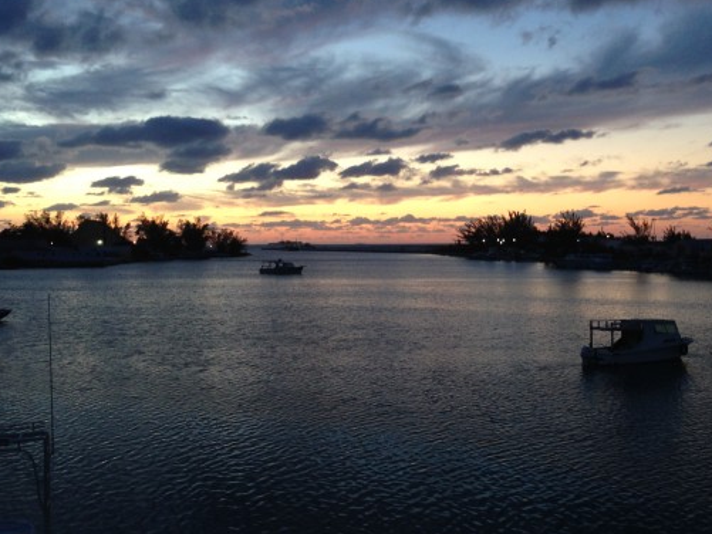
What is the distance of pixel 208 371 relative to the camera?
50.6 m

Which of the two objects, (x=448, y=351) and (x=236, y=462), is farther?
(x=448, y=351)

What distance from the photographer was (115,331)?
7481 cm

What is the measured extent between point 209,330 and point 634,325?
45.7m

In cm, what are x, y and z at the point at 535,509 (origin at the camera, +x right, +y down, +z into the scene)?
(642, 869, 2354)

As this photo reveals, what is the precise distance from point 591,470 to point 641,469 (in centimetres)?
217

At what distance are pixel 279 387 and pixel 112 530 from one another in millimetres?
22393

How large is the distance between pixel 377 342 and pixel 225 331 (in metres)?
19.2

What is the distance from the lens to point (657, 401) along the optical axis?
131ft

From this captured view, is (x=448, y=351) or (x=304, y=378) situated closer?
(x=304, y=378)

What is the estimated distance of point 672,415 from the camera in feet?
120

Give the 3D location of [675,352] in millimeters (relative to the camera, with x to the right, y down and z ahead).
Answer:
(26108, 7044, 52840)

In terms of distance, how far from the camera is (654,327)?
171 ft

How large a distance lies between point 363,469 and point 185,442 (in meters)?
9.34

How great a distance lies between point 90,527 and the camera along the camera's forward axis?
22693 millimetres

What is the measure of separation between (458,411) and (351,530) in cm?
1635

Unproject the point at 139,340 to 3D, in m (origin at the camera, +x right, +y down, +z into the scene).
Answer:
(-21.77, 7.40, 67.95)

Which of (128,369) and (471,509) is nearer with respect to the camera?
(471,509)

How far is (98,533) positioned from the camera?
22.3 meters

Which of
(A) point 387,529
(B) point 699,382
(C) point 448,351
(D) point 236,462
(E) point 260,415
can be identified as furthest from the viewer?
(C) point 448,351

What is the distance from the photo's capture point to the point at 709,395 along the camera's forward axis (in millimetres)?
41112

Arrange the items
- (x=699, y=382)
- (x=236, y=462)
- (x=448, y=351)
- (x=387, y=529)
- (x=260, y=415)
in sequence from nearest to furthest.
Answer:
(x=387, y=529) < (x=236, y=462) < (x=260, y=415) < (x=699, y=382) < (x=448, y=351)

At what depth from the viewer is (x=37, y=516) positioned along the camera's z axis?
23.6 m
